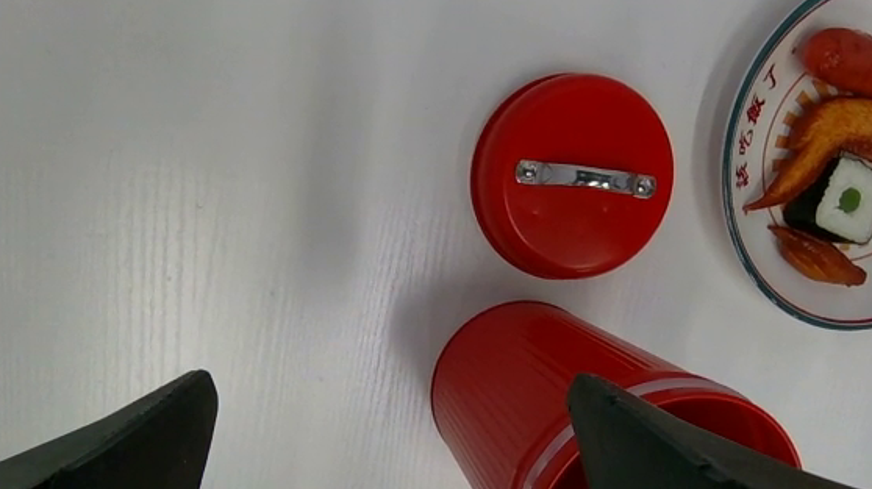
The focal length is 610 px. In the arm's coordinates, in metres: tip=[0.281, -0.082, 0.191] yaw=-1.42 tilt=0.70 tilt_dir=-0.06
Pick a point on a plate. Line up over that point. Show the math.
Plate: pixel (861, 0)
Where the gripper would land: (339, 284)
Gap right in the picture ≈ 0.278 m
Gap up in the picture ≈ 0.153 m
Picture right, in the arm's axes = (cos(yaw), sin(yaw)) = (cos(-1.42), sin(-1.42)) = (0.150, -0.989)
Picture up, in the arm's axes = (-sin(yaw), cos(yaw)) = (0.989, 0.150)
Move = gap right × picture right + gap up × picture up = 0.278 × (0.150, -0.989) + 0.153 × (0.989, 0.150) = (0.193, -0.252) m
New position = tip + move = (0.281, -0.082) + (0.193, -0.252) = (0.474, -0.334) m
Length of the move = √(0.193² + (-0.252)²) = 0.317 m
Lined up before moving (within 0.02 m)? 0.317 ≥ 0.02, so no
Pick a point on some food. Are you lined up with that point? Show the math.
Food: pixel (816, 258)
Where the gripper would land: (339, 284)
Gap right in the picture ≈ 0.269 m
Gap up in the picture ≈ 0.015 m
Picture right, in the arm's axes = (cos(yaw), sin(yaw)) = (cos(-1.42), sin(-1.42)) = (0.150, -0.989)
Picture up, in the arm's axes = (-sin(yaw), cos(yaw)) = (0.989, 0.150)
Move = gap right × picture right + gap up × picture up = 0.269 × (0.150, -0.989) + 0.015 × (0.989, 0.150) = (0.055, -0.264) m
New position = tip + move = (0.281, -0.082) + (0.055, -0.264) = (0.336, -0.346) m
Length of the move = √(0.055² + (-0.264)²) = 0.270 m
Lined up (within 0.02 m)? 0.270 ≥ 0.02, so no
